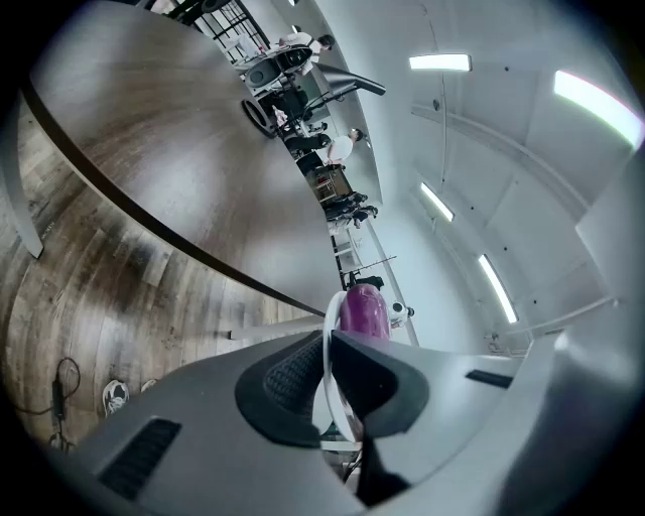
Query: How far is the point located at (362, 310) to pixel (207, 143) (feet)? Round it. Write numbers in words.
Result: One foot.
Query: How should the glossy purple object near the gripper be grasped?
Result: Close the fingers slowly around its sides with a gentle, even grip, since its smooth surface may slip.
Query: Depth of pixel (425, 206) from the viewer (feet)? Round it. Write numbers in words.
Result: Thirteen feet.
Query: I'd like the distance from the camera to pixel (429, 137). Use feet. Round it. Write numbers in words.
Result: Eight feet.
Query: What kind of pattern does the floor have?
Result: Wood-grain planks
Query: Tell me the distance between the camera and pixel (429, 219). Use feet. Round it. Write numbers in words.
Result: Thirteen feet.
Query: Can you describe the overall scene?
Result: This is a tilted, wide-angle view of an indoor workspace with a large wood-grain table, a plank-patterned floor and a white ceiling with bright light fixtures. Several people and various pieces of equipment are in the background. Grey gripper parts fill the bottom of the view, with a glossy purple object just beyond them.
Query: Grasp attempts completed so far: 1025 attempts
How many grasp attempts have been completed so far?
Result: 1025 attempts
